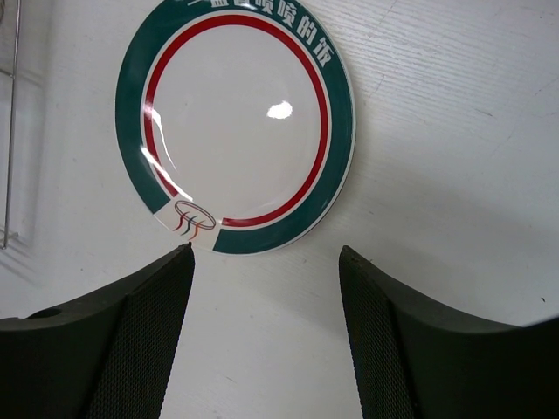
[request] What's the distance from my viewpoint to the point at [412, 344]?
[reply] ~6.7 centimetres
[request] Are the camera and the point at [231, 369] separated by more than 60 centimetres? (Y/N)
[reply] N
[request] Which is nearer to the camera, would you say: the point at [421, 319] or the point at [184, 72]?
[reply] the point at [421, 319]
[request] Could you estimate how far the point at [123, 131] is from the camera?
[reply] ~28.4 centimetres
